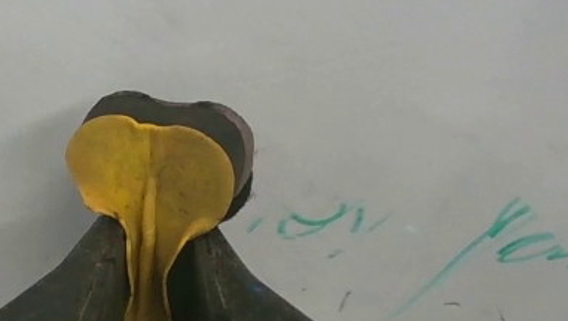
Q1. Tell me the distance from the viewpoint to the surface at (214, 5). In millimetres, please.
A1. About 159 millimetres from the camera.

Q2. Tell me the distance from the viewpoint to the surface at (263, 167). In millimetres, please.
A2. About 182 millimetres from the camera.

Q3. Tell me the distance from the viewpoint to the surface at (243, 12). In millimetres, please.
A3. About 162 millimetres from the camera.

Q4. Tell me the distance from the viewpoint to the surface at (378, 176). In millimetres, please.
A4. About 194 millimetres from the camera.

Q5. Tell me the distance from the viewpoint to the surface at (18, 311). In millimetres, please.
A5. About 85 millimetres from the camera.

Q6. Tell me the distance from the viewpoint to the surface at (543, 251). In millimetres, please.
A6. About 223 millimetres from the camera.

